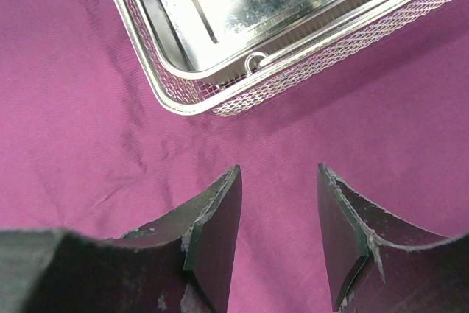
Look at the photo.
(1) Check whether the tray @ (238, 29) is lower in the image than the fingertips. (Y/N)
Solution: N
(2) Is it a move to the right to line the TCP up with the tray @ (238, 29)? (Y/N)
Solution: N
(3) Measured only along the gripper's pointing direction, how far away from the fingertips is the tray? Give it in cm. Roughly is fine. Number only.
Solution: 15
